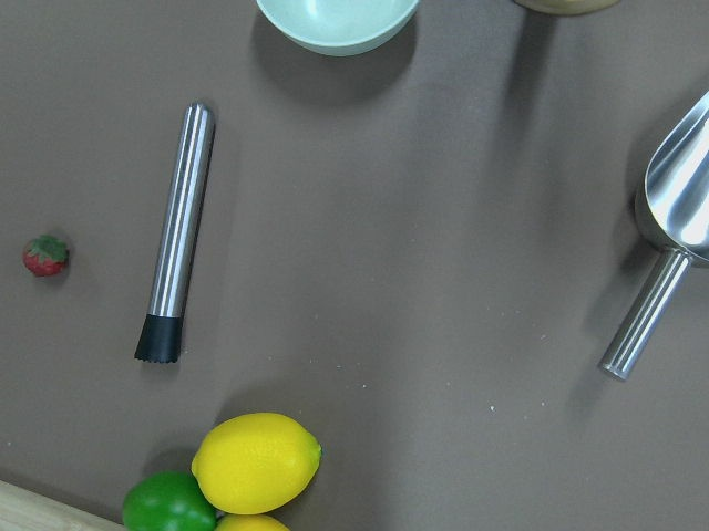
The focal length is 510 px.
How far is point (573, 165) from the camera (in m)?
0.389
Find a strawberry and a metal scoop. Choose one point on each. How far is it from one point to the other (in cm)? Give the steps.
Strawberry: pixel (45, 254), depth ~ 40.2 cm
Metal scoop: pixel (672, 193), depth ~ 35.3 cm
Offset in the image plane ~ 46.6 cm
Depth offset = 40.2 - 35.3 = 4.9 cm
Straight-line distance = sqrt(offset in the image plane**2 + depth offset**2) = sqrt(46.6**2 + 4.9**2) = 46.9 cm
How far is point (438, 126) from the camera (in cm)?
40.3
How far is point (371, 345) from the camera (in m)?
0.396
